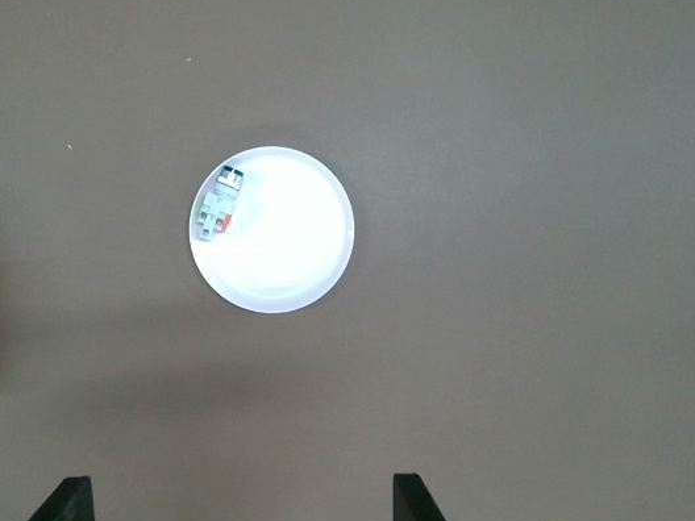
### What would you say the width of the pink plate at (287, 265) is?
The pink plate at (287, 265): about 186 millimeters.

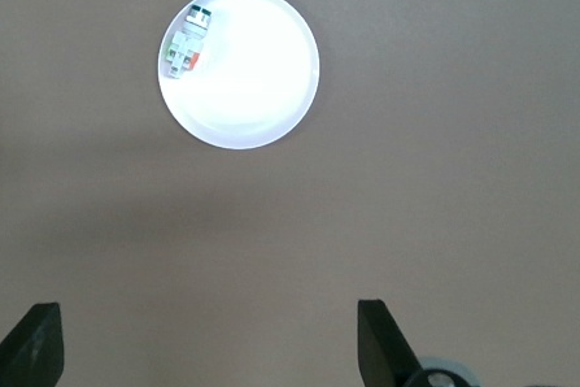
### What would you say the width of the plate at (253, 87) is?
The plate at (253, 87): about 184 millimeters.

